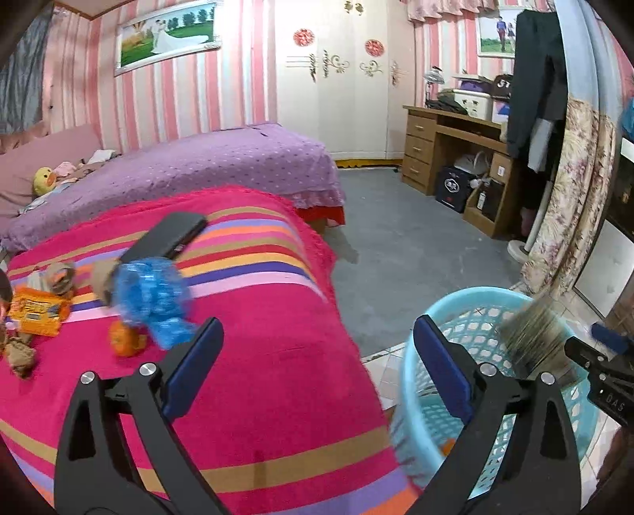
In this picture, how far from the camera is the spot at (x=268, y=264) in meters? 0.26 m
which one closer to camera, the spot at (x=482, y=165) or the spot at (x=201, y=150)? the spot at (x=201, y=150)
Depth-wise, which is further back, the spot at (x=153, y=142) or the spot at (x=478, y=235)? the spot at (x=153, y=142)
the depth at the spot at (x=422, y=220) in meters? 1.50 m
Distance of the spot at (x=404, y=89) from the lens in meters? 2.16 m
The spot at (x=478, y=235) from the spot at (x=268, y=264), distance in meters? 1.54 m
